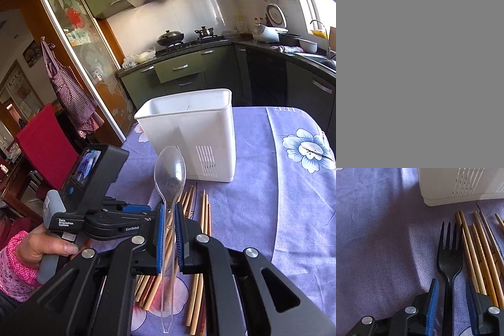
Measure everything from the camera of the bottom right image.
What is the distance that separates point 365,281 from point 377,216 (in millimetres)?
73

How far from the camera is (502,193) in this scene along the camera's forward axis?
0.138 metres

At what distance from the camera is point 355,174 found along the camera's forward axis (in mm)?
182

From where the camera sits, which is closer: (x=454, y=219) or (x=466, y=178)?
(x=466, y=178)

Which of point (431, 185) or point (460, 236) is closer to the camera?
point (431, 185)

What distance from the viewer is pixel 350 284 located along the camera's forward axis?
0.143 metres

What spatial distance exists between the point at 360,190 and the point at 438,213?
0.379 ft

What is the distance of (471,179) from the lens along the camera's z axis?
112 millimetres

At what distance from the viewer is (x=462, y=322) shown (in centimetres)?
12.5

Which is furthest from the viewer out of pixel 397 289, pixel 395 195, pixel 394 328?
pixel 395 195

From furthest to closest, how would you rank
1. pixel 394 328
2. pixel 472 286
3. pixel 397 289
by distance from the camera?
pixel 397 289, pixel 472 286, pixel 394 328

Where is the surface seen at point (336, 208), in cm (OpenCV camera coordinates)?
(-12.1, -5.7, 16.9)

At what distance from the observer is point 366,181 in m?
0.175

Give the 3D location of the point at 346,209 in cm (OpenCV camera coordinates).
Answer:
(-10.0, -5.3, 16.6)

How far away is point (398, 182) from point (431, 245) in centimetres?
9.6

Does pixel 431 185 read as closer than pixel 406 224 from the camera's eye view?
Yes

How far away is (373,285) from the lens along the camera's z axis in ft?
0.464

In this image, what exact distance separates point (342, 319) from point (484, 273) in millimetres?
167

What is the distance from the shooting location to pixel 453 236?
0.146 metres

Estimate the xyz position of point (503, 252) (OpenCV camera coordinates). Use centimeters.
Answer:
(9.2, 0.0, 13.9)

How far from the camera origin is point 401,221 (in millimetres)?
155

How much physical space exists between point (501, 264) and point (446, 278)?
6.2 cm

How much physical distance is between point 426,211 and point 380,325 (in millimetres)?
123
